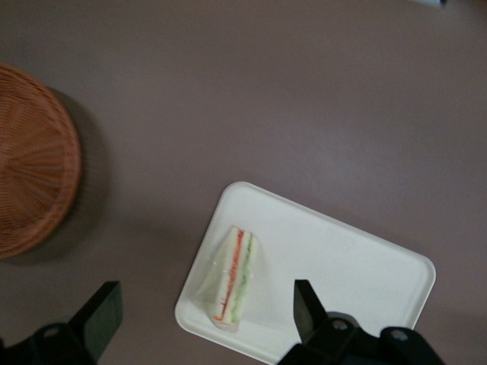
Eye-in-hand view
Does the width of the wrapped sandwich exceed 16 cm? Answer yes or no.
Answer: no
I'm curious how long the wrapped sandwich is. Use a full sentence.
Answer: The longest visible dimension of the wrapped sandwich is 16.8 cm.
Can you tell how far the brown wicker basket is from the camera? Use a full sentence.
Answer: The distance from the camera to the brown wicker basket is 47.4 cm.
